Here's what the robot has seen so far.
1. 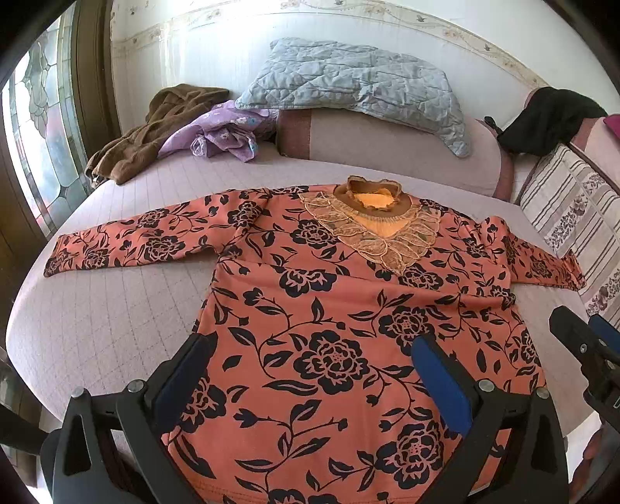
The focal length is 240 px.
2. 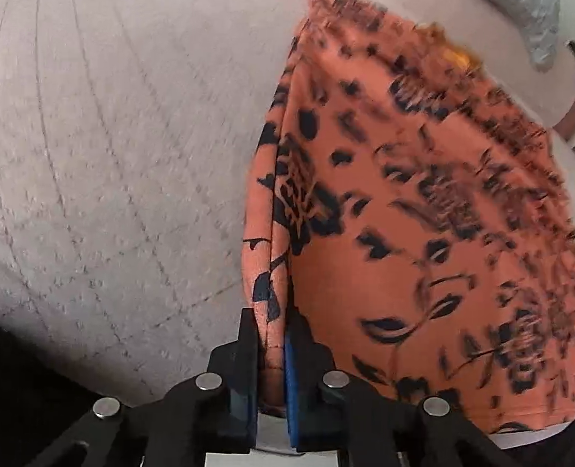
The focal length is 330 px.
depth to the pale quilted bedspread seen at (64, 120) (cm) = 14.6
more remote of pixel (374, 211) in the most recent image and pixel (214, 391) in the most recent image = pixel (374, 211) in the most recent image
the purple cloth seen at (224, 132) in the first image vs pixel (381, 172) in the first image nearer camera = purple cloth seen at (224, 132) in the first image
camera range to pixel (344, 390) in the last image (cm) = 7.6
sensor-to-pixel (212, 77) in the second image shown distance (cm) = 20.1
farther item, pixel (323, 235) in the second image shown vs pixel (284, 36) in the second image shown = pixel (284, 36) in the second image shown
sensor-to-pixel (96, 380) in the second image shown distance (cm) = 11.4
